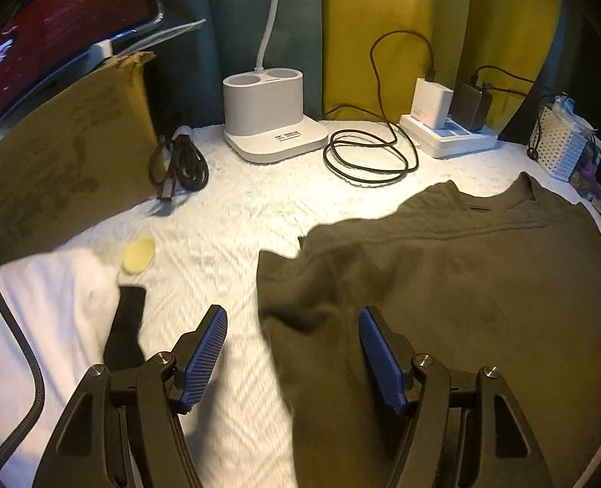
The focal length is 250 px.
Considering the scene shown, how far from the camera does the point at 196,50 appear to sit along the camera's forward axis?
184 millimetres

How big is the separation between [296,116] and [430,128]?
0.168 meters

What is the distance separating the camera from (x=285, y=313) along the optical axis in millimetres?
124

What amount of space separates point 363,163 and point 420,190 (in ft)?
0.207

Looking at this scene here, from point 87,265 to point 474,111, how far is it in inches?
17.26

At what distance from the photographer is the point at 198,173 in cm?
20.7

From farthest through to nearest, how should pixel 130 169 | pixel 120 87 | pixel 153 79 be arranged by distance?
pixel 153 79 > pixel 130 169 > pixel 120 87

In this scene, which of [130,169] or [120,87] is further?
[130,169]

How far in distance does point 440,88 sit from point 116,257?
371 mm

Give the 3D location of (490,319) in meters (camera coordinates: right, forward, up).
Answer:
(0.124, 0.119, -0.048)

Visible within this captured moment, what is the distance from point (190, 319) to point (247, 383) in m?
0.052

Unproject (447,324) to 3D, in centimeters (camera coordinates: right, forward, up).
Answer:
(8.5, 11.7, -4.6)

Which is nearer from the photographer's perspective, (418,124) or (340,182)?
(340,182)

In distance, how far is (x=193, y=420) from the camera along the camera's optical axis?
9.7 cm

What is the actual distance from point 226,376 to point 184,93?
0.289 meters

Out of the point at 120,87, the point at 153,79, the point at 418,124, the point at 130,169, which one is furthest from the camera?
the point at 418,124

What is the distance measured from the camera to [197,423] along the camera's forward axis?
0.096m

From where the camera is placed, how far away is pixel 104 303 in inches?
4.06

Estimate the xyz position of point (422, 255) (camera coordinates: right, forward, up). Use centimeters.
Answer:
(7.5, 13.8, -0.7)

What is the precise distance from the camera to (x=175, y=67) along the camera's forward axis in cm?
19.4

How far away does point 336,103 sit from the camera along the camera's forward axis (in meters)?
0.293

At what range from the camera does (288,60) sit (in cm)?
22.3

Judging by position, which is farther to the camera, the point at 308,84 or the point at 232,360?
the point at 308,84
